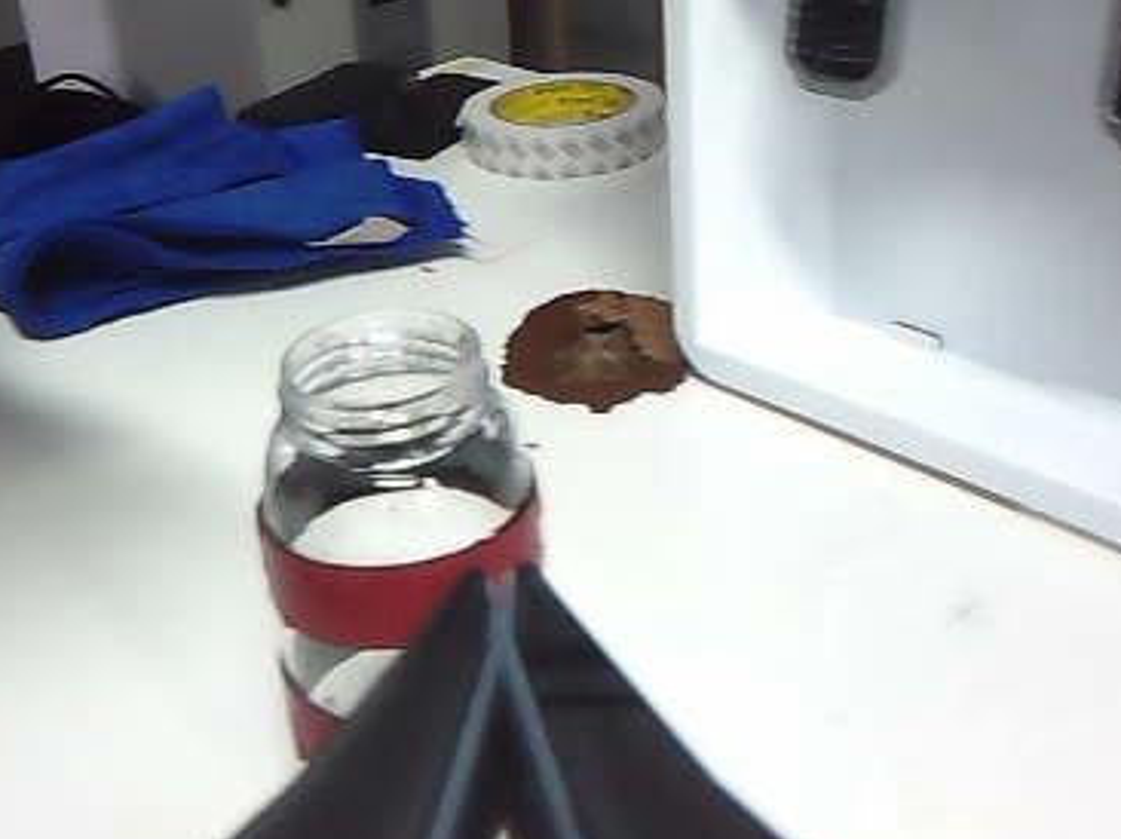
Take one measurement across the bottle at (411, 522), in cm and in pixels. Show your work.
Actual span ≈ 6.1 cm
Endpoints: (265, 546), (537, 503)
Apparent span = √((537 − 265)² + (546 − 503)²) = 275 px
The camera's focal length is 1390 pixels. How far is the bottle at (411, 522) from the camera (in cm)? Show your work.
Depth = focal length × actual span / apparent span = 1390 × 6.1 / 275 = 30.8 cm
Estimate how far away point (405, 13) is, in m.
2.038
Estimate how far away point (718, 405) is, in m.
0.522
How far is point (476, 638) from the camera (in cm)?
8.9
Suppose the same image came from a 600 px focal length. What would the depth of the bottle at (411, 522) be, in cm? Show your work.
Depth = focal length × actual span / apparent span = 600 × 6.1 / 275 = 13.3 cm
